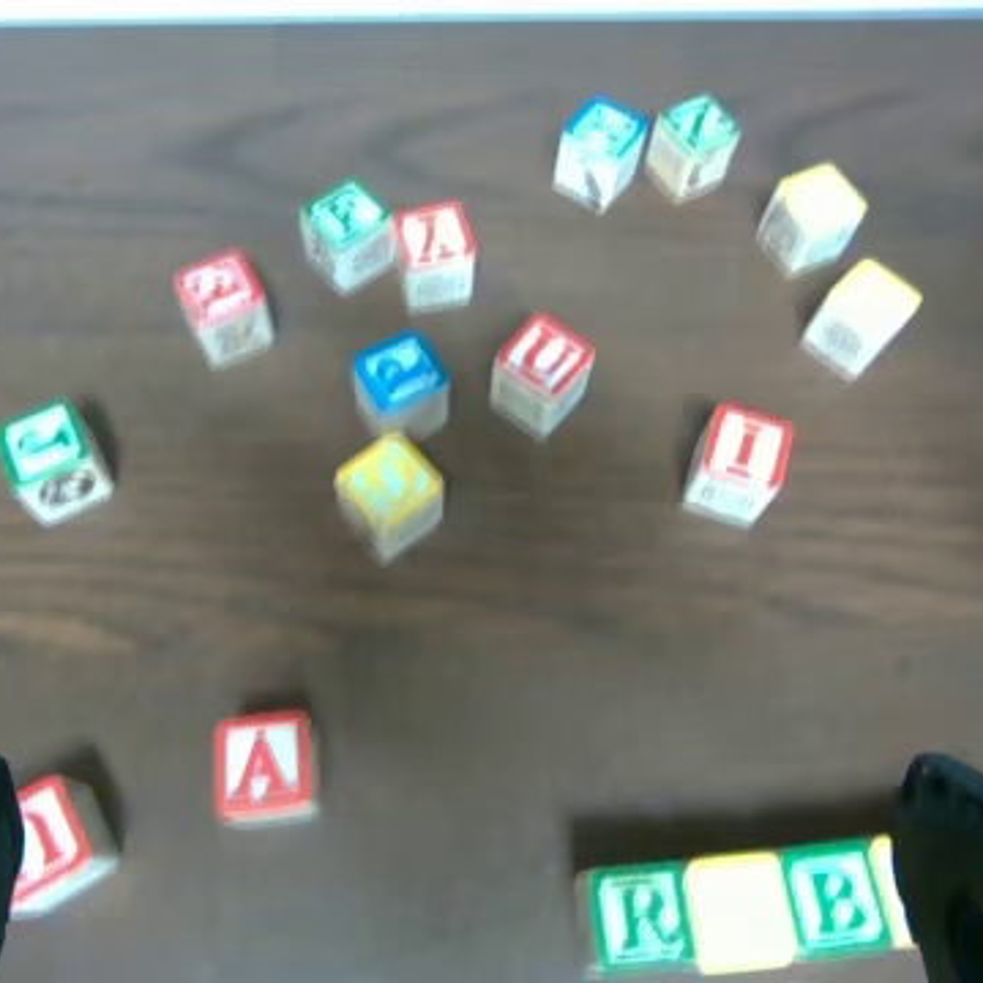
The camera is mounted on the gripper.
[request] side-to-side offset of the cube from fingertips
[reply] Roughly 0.059 metres left for the cube.
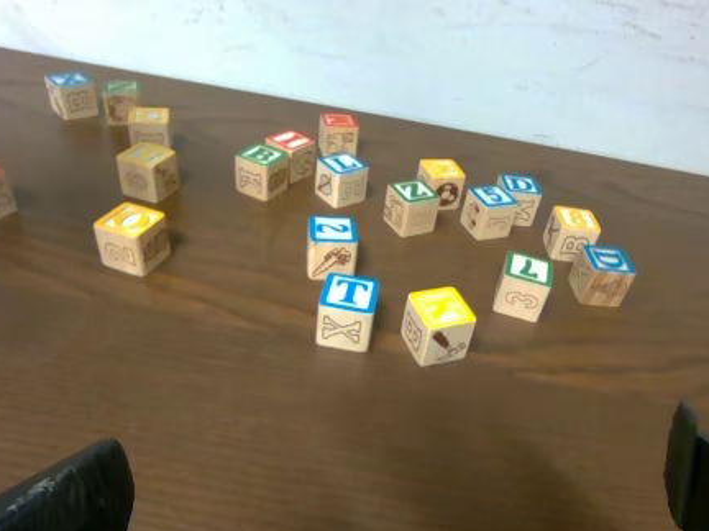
[request] side-to-side offset of the plain yellow cube from fingertips
[reply] Roughly 0.023 metres right for the plain yellow cube.
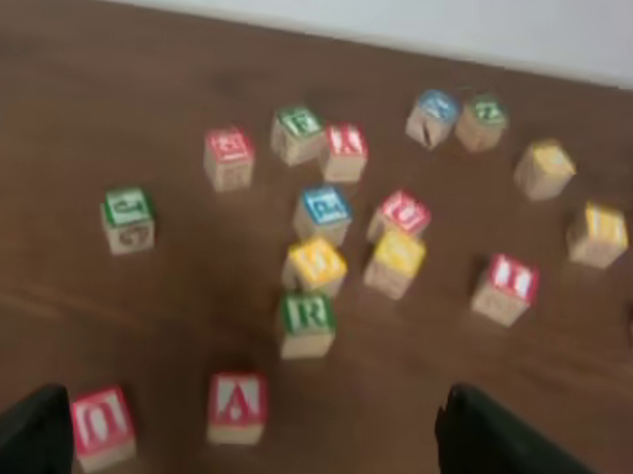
[request] side-to-side offset of the cube from fingertips
[reply] Roughly 0.009 metres left for the cube.
